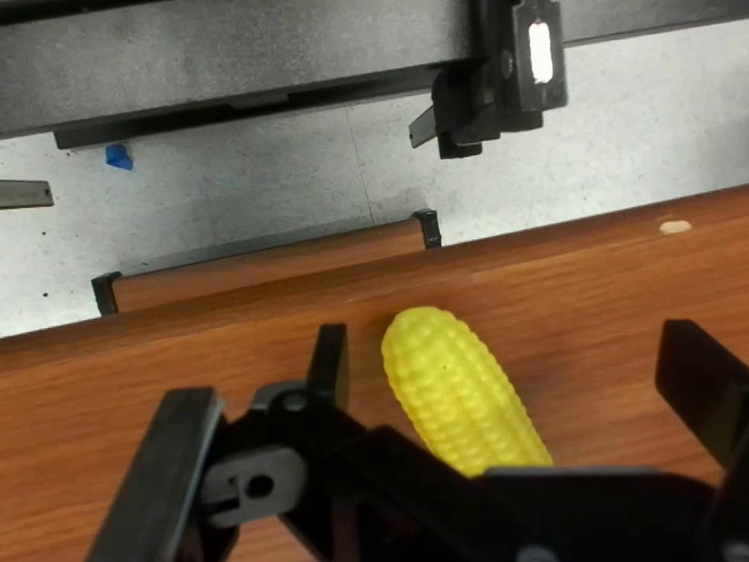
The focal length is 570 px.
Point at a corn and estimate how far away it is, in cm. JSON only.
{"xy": [458, 385], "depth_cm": 17.8}
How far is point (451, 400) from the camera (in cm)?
17.7
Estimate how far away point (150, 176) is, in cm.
99.7
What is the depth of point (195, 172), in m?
1.005
